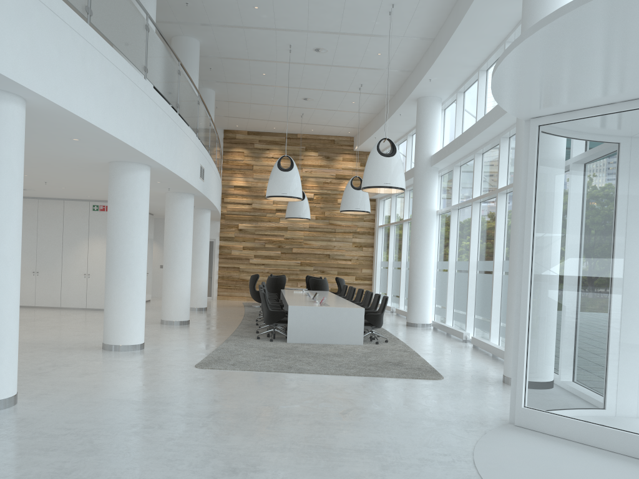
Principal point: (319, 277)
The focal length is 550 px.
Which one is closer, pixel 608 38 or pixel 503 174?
pixel 608 38

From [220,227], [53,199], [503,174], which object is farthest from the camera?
[220,227]

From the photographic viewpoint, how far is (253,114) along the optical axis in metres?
19.3

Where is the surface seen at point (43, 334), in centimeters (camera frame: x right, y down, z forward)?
(-527, 108, 1055)

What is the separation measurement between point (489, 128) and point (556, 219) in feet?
18.7

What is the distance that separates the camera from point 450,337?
1296cm

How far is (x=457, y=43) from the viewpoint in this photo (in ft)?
36.8

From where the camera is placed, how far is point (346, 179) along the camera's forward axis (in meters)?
22.1

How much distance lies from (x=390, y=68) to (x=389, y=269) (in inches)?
313

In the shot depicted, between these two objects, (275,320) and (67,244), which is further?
(67,244)

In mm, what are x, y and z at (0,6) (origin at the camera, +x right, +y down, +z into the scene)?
(-2749, -2337, 4765)

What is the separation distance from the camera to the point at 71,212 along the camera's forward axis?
50.7 feet

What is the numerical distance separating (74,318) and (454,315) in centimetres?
938

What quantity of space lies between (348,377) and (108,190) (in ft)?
16.4

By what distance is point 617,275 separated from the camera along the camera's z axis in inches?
195

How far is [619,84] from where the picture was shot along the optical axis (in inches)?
177

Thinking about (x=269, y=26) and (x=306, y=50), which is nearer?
(x=269, y=26)

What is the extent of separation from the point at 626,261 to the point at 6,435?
557 centimetres

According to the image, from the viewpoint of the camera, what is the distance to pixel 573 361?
5.24 metres

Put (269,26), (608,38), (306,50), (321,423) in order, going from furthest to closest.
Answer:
(306,50), (269,26), (321,423), (608,38)

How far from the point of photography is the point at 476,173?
12.4 metres

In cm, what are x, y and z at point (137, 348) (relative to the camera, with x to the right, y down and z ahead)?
(-303, 119, 922)

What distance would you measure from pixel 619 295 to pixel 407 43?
9.52 meters
